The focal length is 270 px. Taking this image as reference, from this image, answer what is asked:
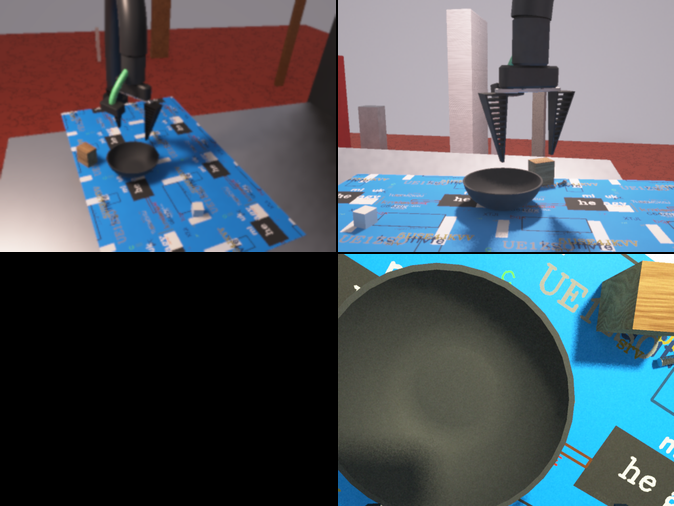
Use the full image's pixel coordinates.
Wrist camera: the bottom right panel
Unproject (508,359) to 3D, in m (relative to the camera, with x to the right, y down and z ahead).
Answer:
(0.002, -0.013, 0.167)

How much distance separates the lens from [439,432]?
0.176 metres

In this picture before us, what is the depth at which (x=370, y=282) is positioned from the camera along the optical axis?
124mm

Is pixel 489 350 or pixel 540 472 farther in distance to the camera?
pixel 489 350

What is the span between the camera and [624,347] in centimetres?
17.5

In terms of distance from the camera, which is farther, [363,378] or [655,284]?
[363,378]

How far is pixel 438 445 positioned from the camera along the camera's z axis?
6.86 inches

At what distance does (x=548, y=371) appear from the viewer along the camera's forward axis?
0.490 feet

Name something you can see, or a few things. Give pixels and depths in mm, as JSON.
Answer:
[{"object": "bowl", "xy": [449, 389], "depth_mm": 172}, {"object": "block", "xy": [639, 300], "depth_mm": 124}]

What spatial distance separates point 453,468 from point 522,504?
60 millimetres

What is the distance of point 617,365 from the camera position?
17.7cm

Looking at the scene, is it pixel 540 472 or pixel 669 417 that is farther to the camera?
pixel 669 417

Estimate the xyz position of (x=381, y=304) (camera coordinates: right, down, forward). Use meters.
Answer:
(-0.064, -0.039, 0.138)

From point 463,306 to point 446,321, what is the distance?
0.053 feet

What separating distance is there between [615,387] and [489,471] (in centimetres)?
9.9

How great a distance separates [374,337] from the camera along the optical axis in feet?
0.491

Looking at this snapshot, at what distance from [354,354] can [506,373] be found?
0.087 m

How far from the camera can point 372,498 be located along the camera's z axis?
0.142 metres
